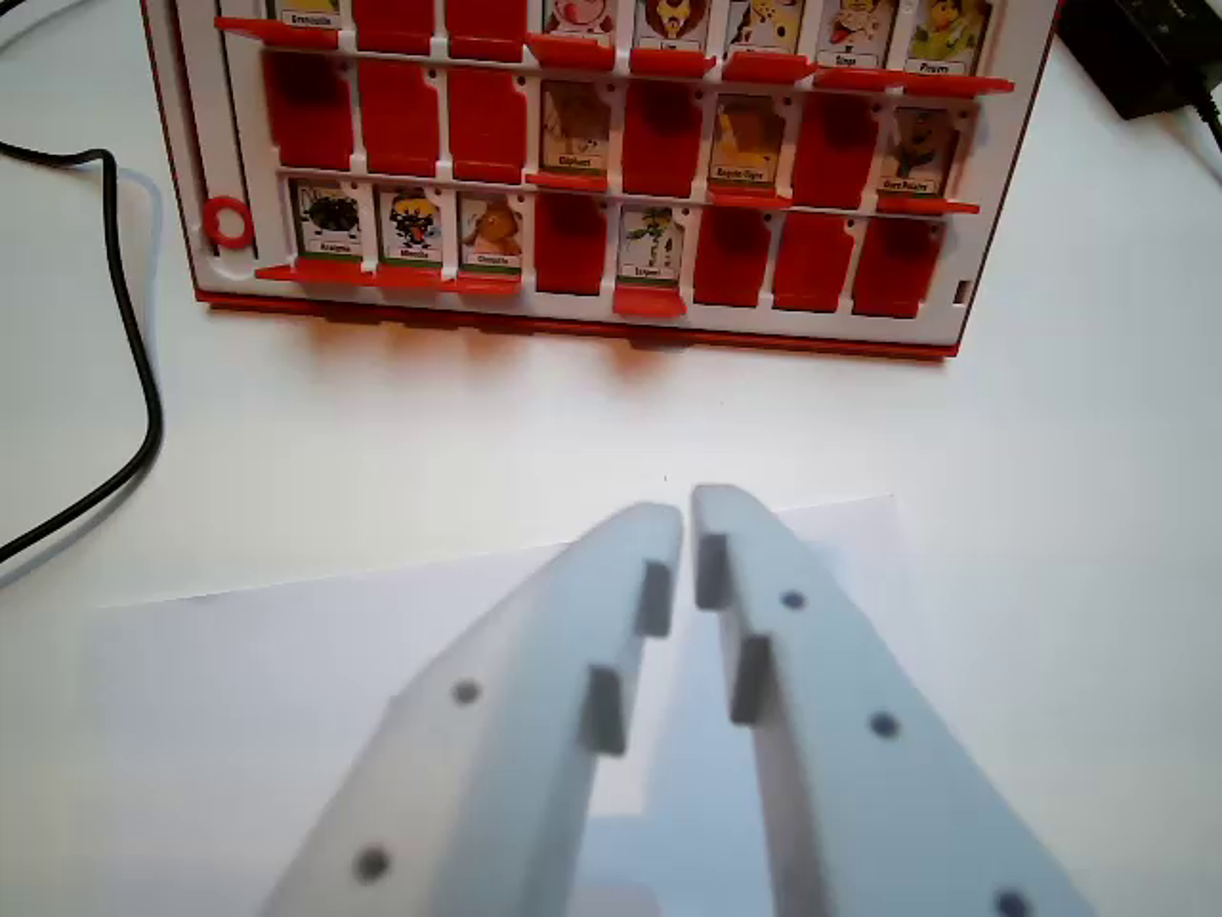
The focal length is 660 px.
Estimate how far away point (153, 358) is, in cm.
26.7
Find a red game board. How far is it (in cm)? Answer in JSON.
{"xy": [592, 318], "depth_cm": 27.0}
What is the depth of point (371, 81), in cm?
23.1
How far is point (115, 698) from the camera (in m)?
0.22
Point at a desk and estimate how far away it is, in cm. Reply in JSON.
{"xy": [478, 447], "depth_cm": 26.0}
